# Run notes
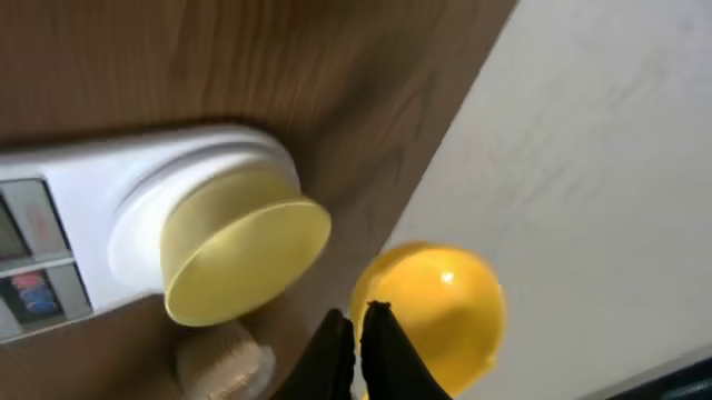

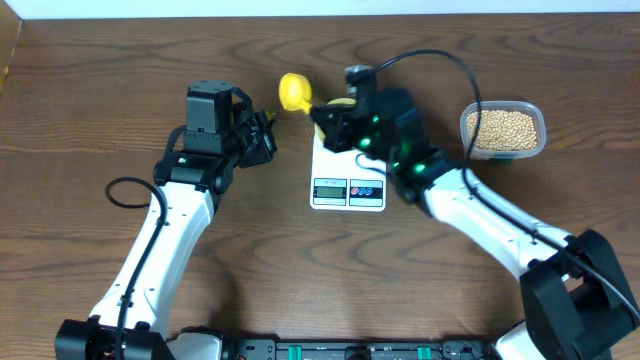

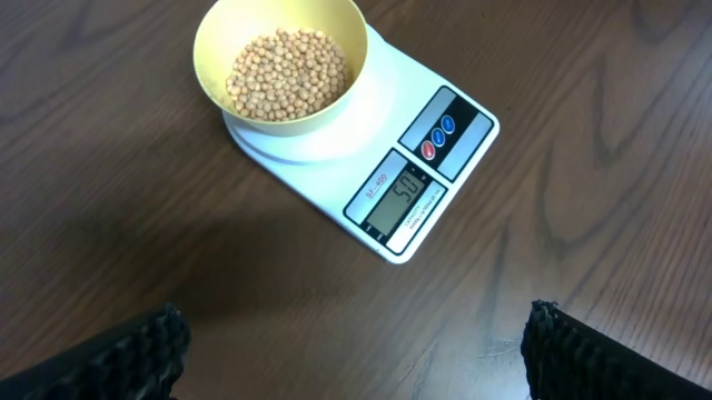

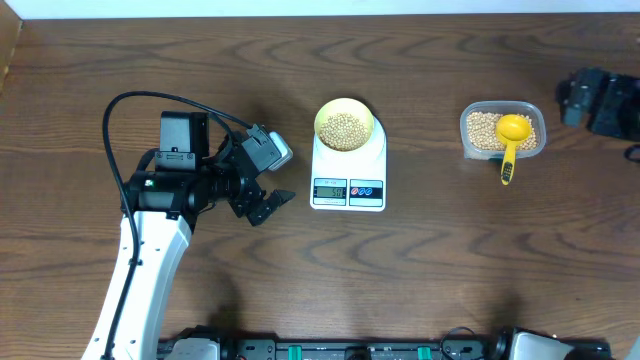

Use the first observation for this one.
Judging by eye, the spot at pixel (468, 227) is 0.515 m from the camera.
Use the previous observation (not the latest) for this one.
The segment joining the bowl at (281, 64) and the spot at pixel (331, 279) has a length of 0.170 m.
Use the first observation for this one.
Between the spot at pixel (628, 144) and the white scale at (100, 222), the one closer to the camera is the white scale at (100, 222).
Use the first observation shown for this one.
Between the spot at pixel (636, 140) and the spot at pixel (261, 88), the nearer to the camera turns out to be the spot at pixel (261, 88).
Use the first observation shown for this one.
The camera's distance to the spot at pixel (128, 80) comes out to 0.189 m.
